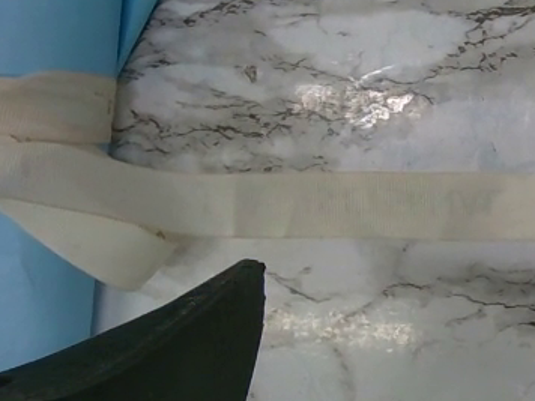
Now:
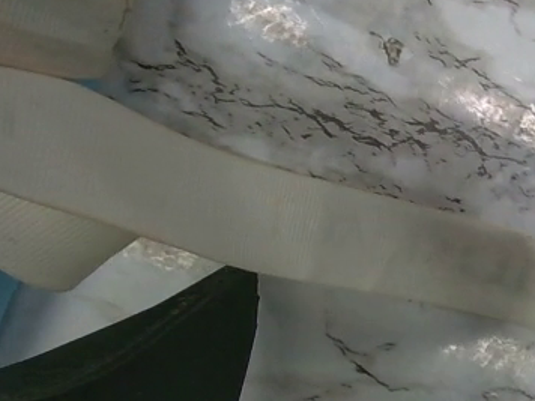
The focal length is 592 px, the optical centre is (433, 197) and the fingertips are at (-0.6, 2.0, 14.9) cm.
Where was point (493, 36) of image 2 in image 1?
[310, 41]
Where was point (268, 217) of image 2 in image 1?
[200, 204]
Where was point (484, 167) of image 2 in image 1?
[331, 129]
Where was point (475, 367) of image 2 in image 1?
[370, 272]
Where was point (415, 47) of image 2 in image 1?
[263, 66]
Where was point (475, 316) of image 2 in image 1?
[361, 238]
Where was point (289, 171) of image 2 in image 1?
[209, 171]
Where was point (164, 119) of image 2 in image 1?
[137, 158]
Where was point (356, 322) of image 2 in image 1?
[280, 257]
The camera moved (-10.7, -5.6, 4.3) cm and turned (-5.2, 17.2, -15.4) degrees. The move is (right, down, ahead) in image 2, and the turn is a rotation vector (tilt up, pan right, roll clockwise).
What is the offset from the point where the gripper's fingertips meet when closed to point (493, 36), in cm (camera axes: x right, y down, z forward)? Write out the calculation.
In image 1: (310, 41)
Lens distortion: small
With the camera's turn undone = (310, 41) rotated by (5.2, -17.2, 15.4) degrees = (164, -95)
Disparity in x = 164 − 493 = -329 px
Pixels from centre = 164 − 433 = -269 px
Depth = (focal length × move right − pixels from centre × move ahead) ÷ disparity = (592 × (-10.7) − (-269) × 4.3) ÷ (-329) = (-6334.4 − (-1156.7)) ÷ (-329) = -5177.7 ÷ (-329) = 15.7 cm
Right of the camera = (x − centre x) × depth ÷ focal length = (493 − 433) × 15.7 ÷ 592 = 1.6 cm
Down from the camera = (y − centre y) × depth ÷ focal length = (36 − 197) × 15.7 ÷ 592 = -4.3 cm
Offset = (right, down, depth) − fingertips = (1.6, -4.3, 15.7) − (-0.6, 2.0, 14.9) = (2.2, -6.3, 0.8) cm
Between the fingers? no
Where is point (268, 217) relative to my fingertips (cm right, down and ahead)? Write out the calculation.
In image 1: (200, 204)
Lens distortion: small
With the camera's turn undone = (200, 204) rotated by (5.2, -17.2, 15.4) degrees = (-26, 45)
Disparity in x = -26 − 268 = -294 px
Pixels from centre = -26 − 433 = -459 px
Depth = (focal length × move right − pixels from centre × move ahead) ÷ disparity = (592 × (-10.7) − (-459) × 4.3) ÷ (-294) = (-6334.4 − (-1973.7)) ÷ (-294) = -4360.7 ÷ (-294) = 14.8 cm
Right of the camera = (x − centre x) × depth ÷ focal length = (268 − 433) × 14.8 ÷ 592 = -4.1 cm
Down from the camera = (y − centre y) × depth ÷ focal length = (217 − 197) × 14.8 ÷ 592 = 0.5 cm
Offset = (right, down, depth) − fingertips = (-4.1, 0.5, 14.8) − (-0.6, 2.0, 14.9) = (-3.5, -1.5, -0.1) cm
Between the fingers? maybe
